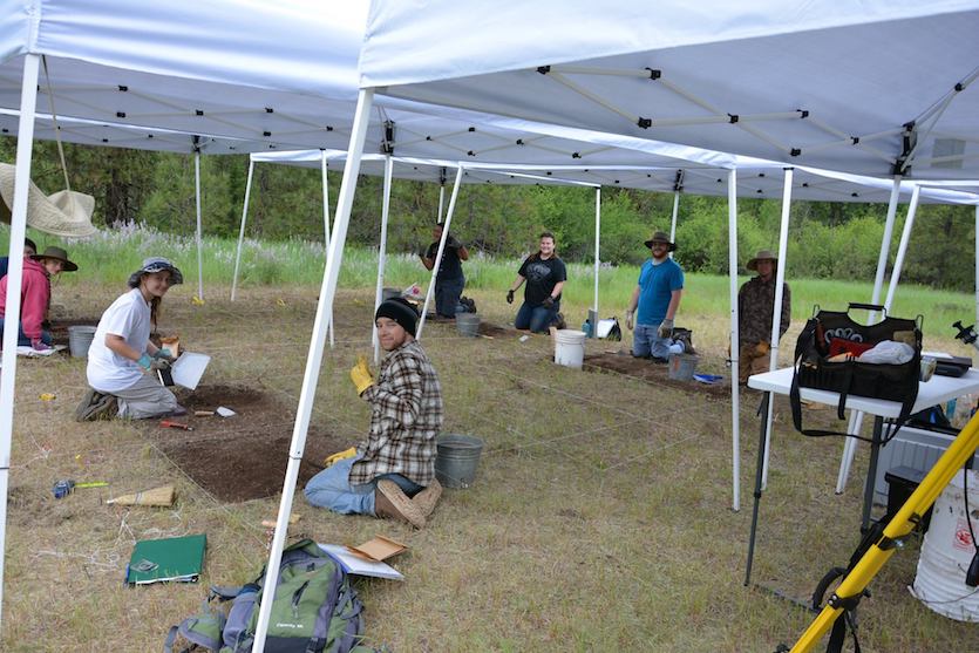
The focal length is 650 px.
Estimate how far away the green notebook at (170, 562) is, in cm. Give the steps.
Edges: (128, 561), (205, 557)
Physical span ≈ 35.8 cm
Span in pixels = √((205 - 128)² + (561 - 557)²) = 77 px
Depth = focal length × physical span / span in pixels = 650 × 35.8 / 77 = 302.2 cm
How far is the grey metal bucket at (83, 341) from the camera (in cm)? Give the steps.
Edges: (82, 325), (82, 358)
Physical span ≈ 33.1 cm
Span in pixels = 358 - 325 = 33 px
Depth = focal length × physical span / span in pixels = 650 × 33.1 / 33 = 652.0 cm
